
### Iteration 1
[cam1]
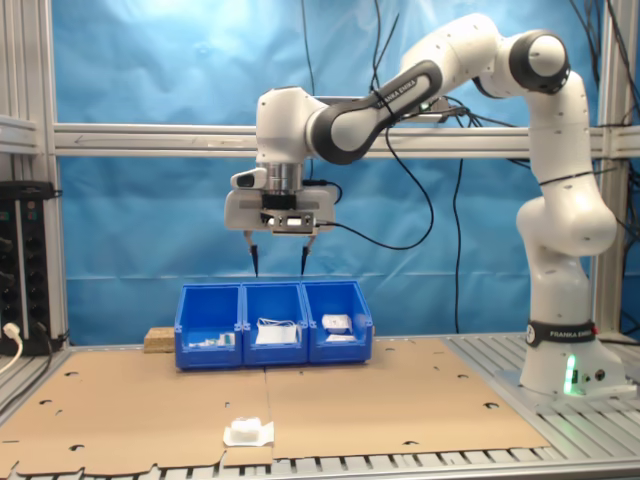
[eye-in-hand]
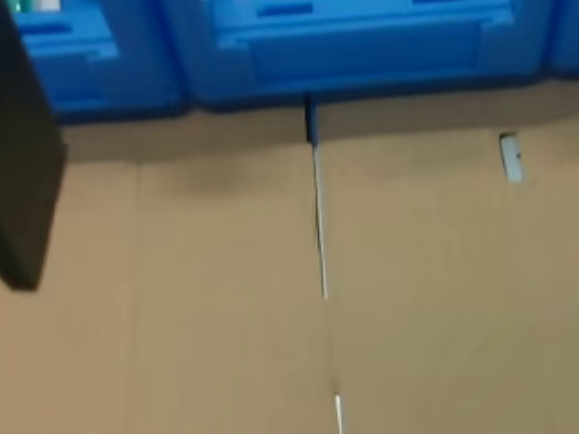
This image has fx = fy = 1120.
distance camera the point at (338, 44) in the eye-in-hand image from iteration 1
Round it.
That's 17 inches.
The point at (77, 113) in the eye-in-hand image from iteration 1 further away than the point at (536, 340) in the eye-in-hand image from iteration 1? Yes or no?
Yes

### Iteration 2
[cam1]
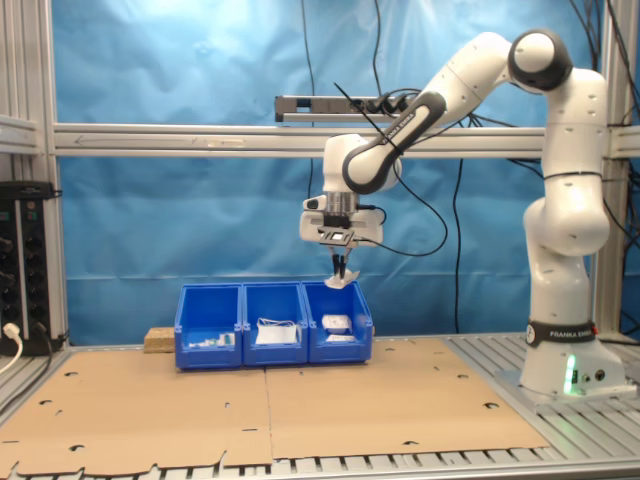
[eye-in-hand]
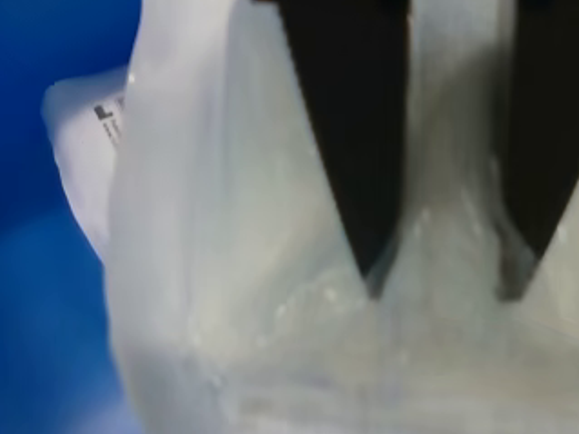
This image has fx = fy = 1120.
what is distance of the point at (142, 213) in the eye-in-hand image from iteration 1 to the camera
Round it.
Approximately 18 inches.
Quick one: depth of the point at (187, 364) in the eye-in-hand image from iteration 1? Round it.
Maybe 16 inches.

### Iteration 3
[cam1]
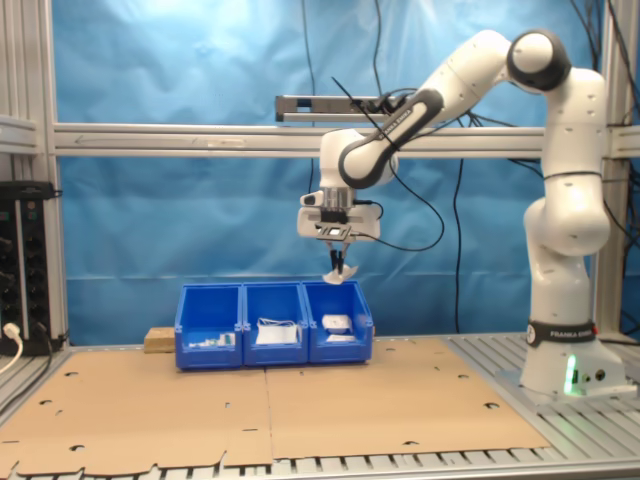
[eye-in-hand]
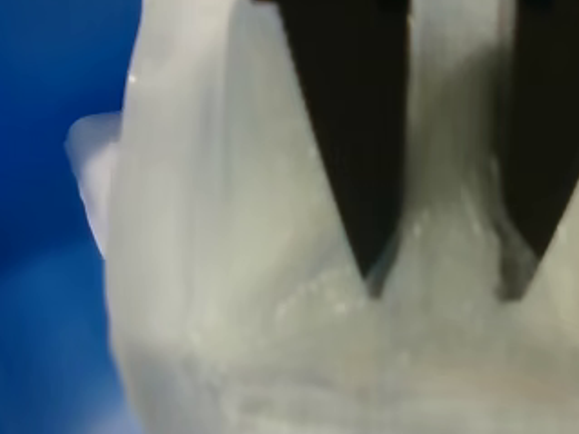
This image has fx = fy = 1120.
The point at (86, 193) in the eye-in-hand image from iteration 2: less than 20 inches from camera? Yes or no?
Yes
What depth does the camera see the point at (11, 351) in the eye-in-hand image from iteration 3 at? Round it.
Roughly 13 inches from the viewpoint.
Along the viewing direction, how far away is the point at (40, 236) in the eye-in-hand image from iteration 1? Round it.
5 inches or so.
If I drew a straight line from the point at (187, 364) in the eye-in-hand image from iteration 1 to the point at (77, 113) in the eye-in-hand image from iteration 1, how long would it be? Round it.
Just about 5 inches.
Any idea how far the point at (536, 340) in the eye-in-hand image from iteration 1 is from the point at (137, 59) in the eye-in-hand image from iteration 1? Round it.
Just about 7 inches.
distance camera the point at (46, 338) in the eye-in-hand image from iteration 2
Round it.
The camera is 12 inches from the point at (46, 338) in the eye-in-hand image from iteration 2.
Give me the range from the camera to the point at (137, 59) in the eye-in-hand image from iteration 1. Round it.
17 inches.
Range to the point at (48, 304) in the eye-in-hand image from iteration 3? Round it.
It's roughly 13 inches from the lens.
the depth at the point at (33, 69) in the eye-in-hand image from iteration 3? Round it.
11 inches.
